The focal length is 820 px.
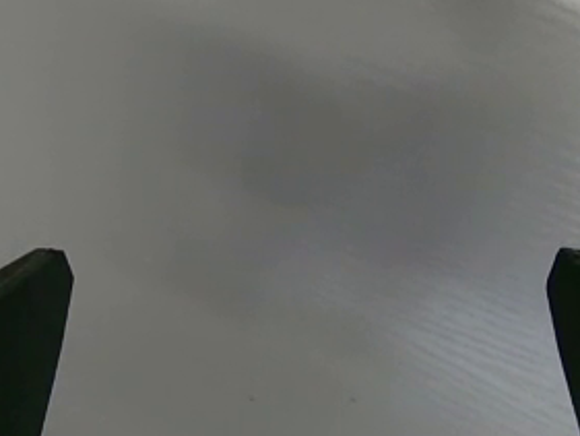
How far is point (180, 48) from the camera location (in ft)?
0.849

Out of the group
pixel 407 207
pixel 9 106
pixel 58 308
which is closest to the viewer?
pixel 58 308

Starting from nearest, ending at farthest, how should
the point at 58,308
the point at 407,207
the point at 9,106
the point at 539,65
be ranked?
the point at 58,308 < the point at 539,65 < the point at 407,207 < the point at 9,106

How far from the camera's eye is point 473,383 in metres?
0.268

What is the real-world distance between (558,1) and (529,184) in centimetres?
5.5

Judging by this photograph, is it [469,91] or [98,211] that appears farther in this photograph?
[98,211]

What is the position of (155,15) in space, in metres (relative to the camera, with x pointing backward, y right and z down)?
(-0.258, -0.043, -0.065)

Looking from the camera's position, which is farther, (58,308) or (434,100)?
(434,100)

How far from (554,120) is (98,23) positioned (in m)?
0.148

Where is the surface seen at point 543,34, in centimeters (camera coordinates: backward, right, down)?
(-23.0, 7.4, -5.3)

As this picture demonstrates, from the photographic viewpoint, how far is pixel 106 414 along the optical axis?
12.12 inches

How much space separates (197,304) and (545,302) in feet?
0.381

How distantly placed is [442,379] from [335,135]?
0.288ft

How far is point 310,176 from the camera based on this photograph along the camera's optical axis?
0.261m

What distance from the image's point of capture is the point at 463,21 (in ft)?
0.769

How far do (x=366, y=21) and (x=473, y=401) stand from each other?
0.128 meters

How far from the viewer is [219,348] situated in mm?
288

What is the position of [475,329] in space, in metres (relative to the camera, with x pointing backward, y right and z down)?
(-0.262, 0.060, 0.035)

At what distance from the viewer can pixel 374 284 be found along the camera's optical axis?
266 mm

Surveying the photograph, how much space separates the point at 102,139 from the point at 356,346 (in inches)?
4.32

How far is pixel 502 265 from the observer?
0.254 metres

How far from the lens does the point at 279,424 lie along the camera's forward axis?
29.1 centimetres

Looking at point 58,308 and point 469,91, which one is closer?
point 58,308
